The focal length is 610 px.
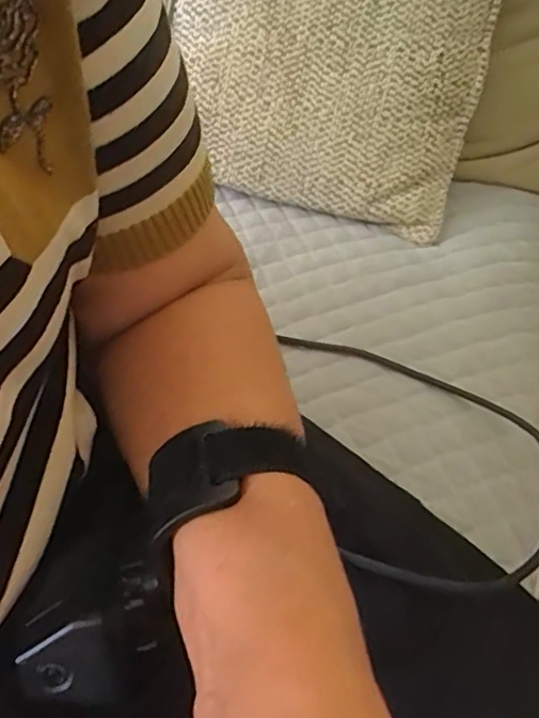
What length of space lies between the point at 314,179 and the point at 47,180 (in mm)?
382

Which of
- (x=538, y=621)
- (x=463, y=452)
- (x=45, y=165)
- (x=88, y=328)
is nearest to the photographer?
(x=45, y=165)

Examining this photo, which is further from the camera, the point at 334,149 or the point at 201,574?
the point at 334,149

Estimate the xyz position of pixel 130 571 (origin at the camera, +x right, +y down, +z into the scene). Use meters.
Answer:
(-0.044, 0.067, 0.205)

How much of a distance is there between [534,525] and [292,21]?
42.9cm

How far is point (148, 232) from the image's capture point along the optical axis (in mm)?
234

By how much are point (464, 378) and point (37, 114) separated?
348 millimetres

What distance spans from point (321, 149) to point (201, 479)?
1.325 ft

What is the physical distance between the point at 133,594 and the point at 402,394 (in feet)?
0.88

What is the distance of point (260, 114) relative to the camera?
52.2 cm

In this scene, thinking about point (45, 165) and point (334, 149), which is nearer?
point (45, 165)

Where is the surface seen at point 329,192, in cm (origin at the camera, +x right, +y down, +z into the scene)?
(5.4, -15.0, 53.5)

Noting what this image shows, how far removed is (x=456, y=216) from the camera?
56.0 centimetres

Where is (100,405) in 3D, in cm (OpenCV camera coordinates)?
(-7.2, 1.9, 26.4)

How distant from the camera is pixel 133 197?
0.22 metres

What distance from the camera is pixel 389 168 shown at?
0.52m

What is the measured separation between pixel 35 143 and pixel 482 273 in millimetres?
413

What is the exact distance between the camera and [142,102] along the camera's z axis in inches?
7.94

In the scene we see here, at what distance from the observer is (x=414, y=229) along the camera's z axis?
1.751 ft

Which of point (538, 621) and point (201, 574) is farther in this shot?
point (538, 621)

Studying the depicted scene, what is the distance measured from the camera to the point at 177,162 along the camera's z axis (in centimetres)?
23.0

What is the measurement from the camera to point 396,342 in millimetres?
451

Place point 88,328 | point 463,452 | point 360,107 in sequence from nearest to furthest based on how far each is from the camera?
point 88,328 → point 463,452 → point 360,107
